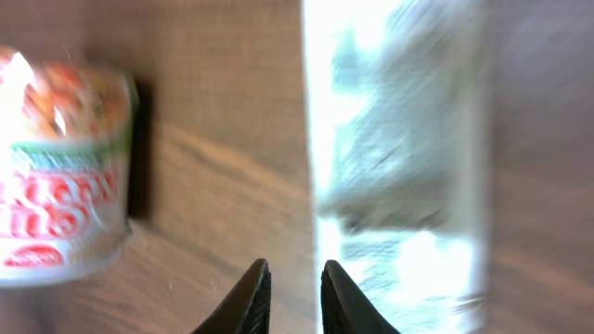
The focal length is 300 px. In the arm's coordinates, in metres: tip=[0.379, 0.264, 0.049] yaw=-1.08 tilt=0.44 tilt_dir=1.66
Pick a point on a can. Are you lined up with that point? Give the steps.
Can: pixel (67, 102)
Spot straight below the gripper: (342, 209)
Gap right in the picture ≈ -0.119 m
Gap up in the picture ≈ 0.050 m
Picture right, in the arm's axes = (cos(yaw), sin(yaw)) = (cos(-1.08), sin(-1.08)) = (0.471, -0.882)
Picture up, in the arm's axes = (-sin(yaw), cos(yaw)) = (0.882, 0.471)
Move = gap right × picture right + gap up × picture up = -0.119 × (0.471, -0.882) + 0.050 × (0.882, 0.471) = (-0.012, 0.129) m
New position = tip + move = (0.379, 0.264) + (-0.012, 0.129) = (0.367, 0.393) m
Distance to move = √((-0.012)² + 0.129²) = 0.130 m
Lined up (within 0.02 m)? 0.130 ≥ 0.02, so no
